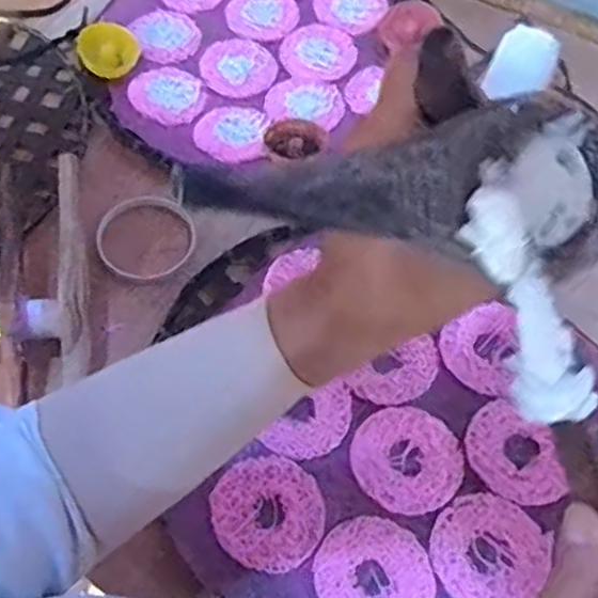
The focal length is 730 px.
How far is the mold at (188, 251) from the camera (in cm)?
66.5
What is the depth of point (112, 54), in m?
0.758
